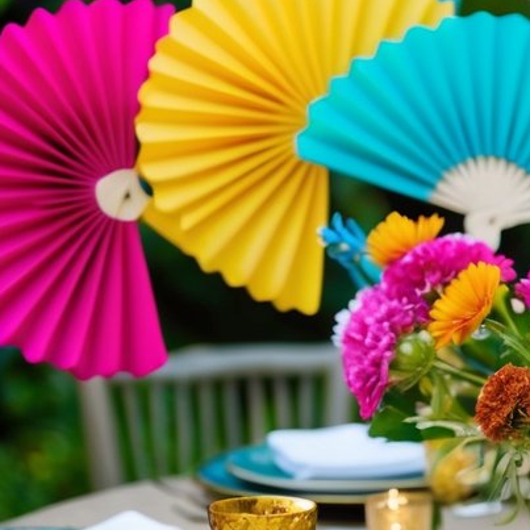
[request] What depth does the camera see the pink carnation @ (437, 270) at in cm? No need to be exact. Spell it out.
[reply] one hundred seventy-three centimetres
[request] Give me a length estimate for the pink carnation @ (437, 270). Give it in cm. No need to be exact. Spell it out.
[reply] eight centimetres
